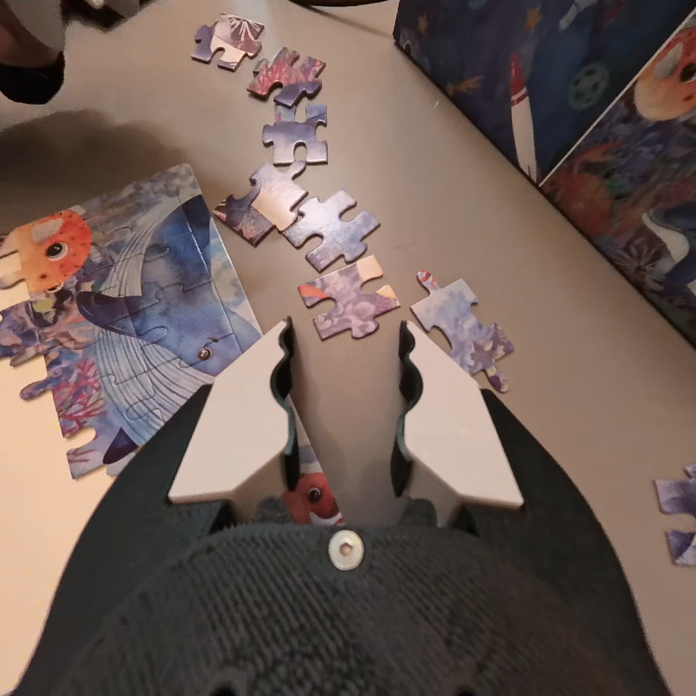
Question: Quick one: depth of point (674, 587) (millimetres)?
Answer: 125

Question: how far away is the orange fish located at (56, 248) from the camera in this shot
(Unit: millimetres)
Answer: 168

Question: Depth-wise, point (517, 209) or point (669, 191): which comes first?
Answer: point (669, 191)

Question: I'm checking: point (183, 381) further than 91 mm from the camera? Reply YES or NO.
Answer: YES.

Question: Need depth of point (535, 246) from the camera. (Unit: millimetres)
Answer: 166

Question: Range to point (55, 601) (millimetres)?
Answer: 47

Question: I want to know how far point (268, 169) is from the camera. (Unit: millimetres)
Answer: 179

